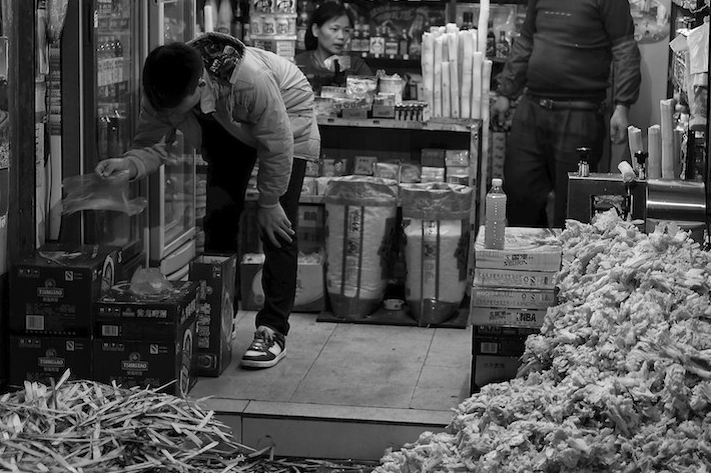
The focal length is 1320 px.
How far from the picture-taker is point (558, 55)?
321 inches

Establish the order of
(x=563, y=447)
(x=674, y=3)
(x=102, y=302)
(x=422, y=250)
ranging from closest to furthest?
(x=563, y=447) < (x=102, y=302) < (x=422, y=250) < (x=674, y=3)

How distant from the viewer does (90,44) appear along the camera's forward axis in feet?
20.0

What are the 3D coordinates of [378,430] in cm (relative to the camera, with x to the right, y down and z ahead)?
(9, 79, 541)

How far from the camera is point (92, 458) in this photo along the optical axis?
3.85 m

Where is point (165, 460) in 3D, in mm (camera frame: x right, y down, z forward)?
(-555, 657, 3917)

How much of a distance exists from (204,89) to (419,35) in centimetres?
397

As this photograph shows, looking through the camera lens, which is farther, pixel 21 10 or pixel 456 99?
pixel 456 99

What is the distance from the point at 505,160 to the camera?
331 inches

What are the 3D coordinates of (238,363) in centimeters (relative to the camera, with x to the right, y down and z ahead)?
(-55, 60, 628)

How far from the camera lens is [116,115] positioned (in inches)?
261

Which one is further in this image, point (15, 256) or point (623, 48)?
point (623, 48)

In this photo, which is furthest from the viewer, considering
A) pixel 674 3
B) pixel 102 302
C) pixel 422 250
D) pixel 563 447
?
pixel 674 3

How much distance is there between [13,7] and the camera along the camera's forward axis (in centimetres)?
546

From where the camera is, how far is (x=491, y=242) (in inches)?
217

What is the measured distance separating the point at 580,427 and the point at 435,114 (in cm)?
350

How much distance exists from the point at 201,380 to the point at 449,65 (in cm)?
250

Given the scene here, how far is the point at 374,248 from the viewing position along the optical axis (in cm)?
709

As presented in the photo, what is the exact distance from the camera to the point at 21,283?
18.1 ft

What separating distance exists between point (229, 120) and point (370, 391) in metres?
1.35

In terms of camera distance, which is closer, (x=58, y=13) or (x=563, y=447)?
(x=563, y=447)

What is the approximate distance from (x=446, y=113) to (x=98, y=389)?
3760mm

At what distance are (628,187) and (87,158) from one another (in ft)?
8.45
